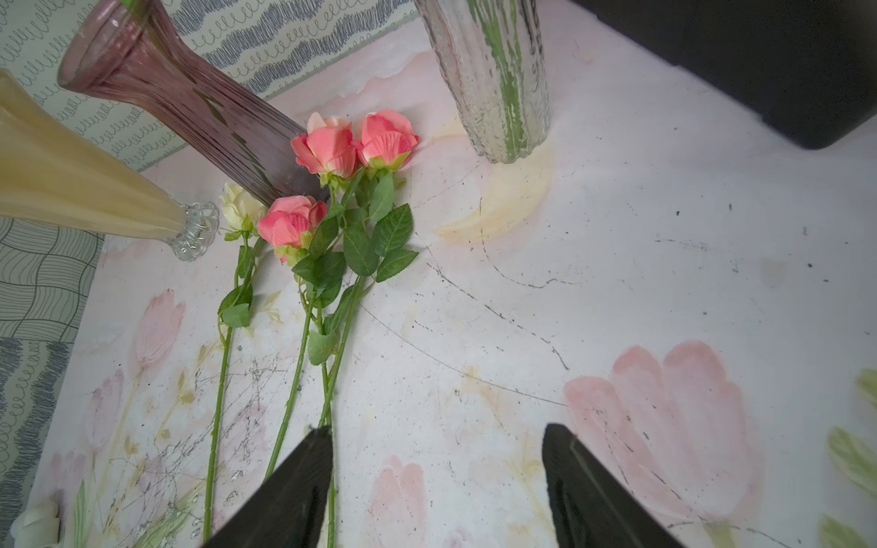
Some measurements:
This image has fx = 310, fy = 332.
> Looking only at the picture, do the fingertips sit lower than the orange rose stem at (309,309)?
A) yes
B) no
A
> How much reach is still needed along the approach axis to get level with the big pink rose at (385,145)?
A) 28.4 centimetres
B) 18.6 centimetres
A
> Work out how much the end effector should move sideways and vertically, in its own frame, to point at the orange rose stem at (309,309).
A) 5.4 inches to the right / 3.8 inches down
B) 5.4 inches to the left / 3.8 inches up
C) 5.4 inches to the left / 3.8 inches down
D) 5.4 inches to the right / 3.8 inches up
C
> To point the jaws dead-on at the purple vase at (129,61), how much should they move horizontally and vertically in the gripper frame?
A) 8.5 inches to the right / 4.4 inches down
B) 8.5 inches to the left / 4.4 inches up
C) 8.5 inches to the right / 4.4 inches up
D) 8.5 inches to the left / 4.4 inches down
B
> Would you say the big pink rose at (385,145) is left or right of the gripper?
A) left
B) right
A
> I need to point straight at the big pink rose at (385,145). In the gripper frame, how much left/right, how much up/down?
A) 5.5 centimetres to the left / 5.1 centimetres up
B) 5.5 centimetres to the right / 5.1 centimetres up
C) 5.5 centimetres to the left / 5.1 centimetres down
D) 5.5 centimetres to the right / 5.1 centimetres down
A
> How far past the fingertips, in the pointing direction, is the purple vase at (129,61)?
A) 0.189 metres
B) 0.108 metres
A
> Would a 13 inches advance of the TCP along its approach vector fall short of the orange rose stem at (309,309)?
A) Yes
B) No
B
